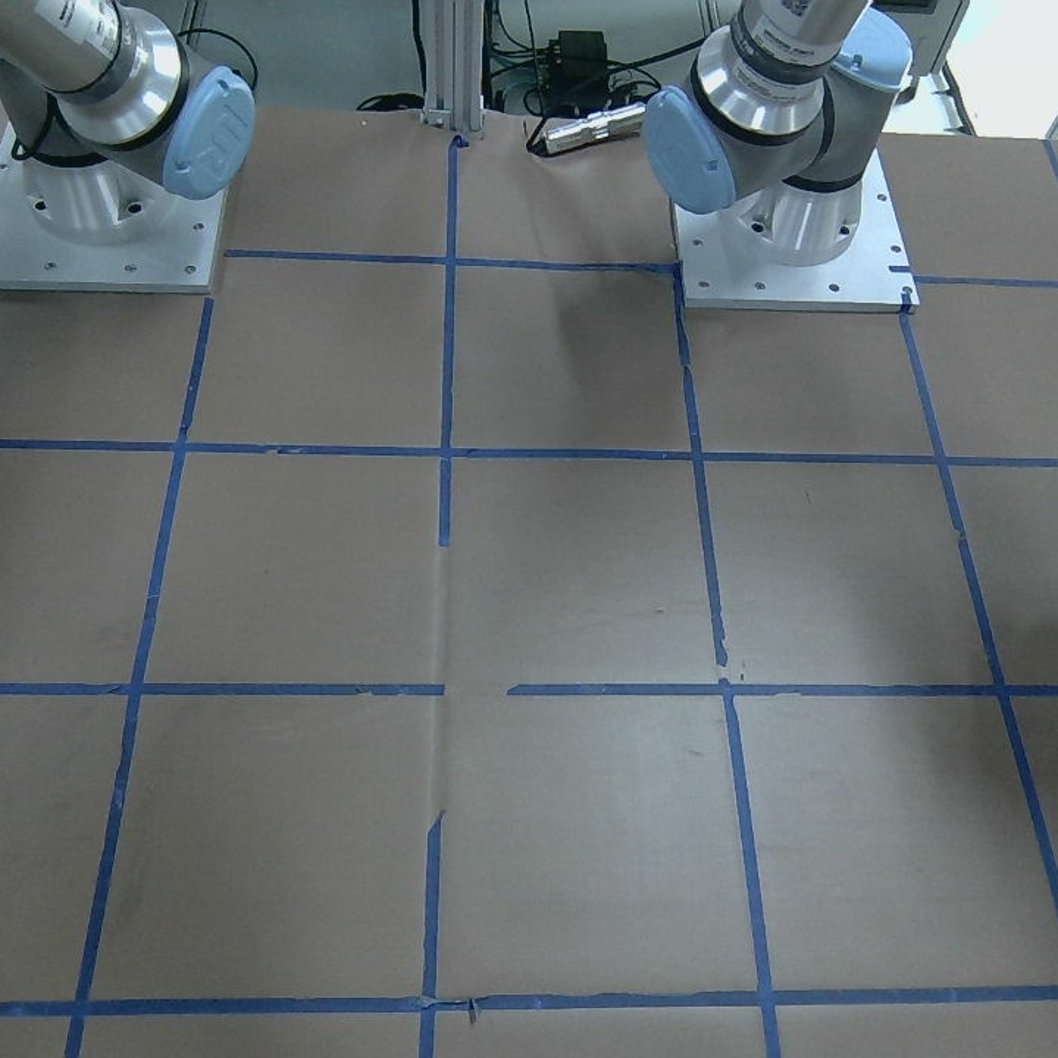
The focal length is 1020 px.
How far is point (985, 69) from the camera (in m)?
2.385
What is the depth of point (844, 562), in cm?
93.1
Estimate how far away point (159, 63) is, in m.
0.831
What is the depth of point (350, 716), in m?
0.837
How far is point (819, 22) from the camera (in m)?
0.769
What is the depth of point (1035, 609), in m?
0.916
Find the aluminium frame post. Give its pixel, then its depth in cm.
(453, 28), 108.6 cm
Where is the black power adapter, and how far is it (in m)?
(576, 58), 2.233 m
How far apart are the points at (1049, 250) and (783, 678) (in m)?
0.634
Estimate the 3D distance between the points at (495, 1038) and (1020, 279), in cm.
93.4
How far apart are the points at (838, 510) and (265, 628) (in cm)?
53.1
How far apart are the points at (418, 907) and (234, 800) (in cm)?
16.7
